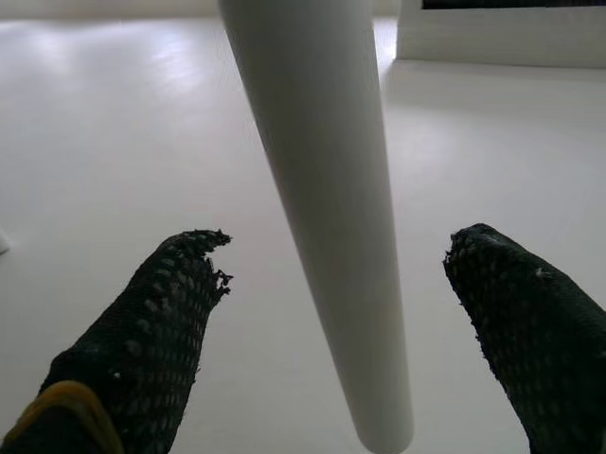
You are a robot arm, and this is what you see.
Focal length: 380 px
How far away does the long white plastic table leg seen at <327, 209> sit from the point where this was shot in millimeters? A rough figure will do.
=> Roughly 72 millimetres.
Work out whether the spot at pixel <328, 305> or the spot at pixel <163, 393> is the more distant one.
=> The spot at pixel <328, 305> lies farther out.
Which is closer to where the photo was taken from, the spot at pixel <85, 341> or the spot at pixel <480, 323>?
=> The spot at pixel <85, 341>, I think.
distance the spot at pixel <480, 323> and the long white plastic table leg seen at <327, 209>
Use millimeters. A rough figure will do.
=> I get 43 millimetres.
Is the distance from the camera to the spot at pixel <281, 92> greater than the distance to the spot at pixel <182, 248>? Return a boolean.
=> false
